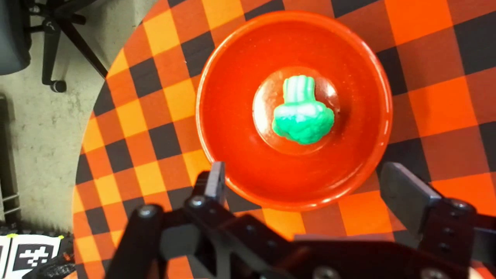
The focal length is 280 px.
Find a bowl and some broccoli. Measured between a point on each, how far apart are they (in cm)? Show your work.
Bowl: pixel (232, 62), depth ≈ 25.2 cm
Broccoli: pixel (302, 112), depth ≈ 23.8 cm
Difference across the image ≈ 7.5 cm
Depth difference = 25.2 - 23.8 = 1.4 cm
Distance = sqrt(difference across the image^2 + depth difference^2) = sqrt(7.5^2 + 1.4^2) = 7.6 cm
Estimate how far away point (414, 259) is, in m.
0.08
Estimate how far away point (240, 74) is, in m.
0.26
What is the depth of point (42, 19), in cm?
139.3
